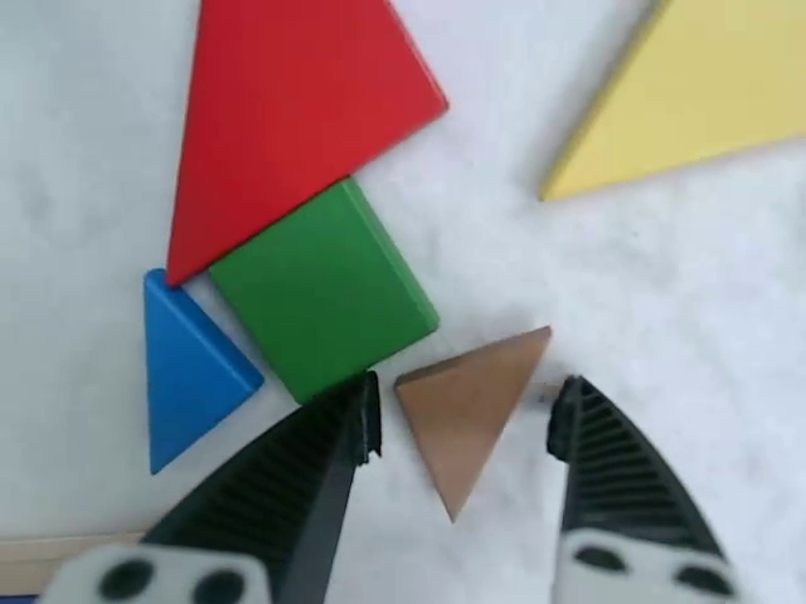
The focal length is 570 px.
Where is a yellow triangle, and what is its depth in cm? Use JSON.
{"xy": [694, 101], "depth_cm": 10.3}
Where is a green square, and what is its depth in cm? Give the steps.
Pixel: (323, 288)
Opposite edges: (278, 222), (369, 367)
Span in pixels = √((369 - 278)² + (367 - 222)²) = 171 px
Physical span ≈ 3.7 cm
Depth = focal length × physical span / span in pixels = 570 × 3.7 / 171 = 12.3 cm
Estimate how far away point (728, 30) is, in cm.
9.9
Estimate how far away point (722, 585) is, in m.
0.072
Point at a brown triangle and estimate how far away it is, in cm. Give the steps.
Pixel: (467, 402)
Opposite edges: (407, 373), (503, 425)
Span in pixels = √((503 - 407)² + (425 - 373)²) = 109 px
Physical span ≈ 2.4 cm
Depth = focal length × physical span / span in pixels = 570 × 2.4 / 109 = 12.6 cm
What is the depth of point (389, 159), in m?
0.121
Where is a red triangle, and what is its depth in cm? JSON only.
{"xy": [290, 113], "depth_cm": 11.4}
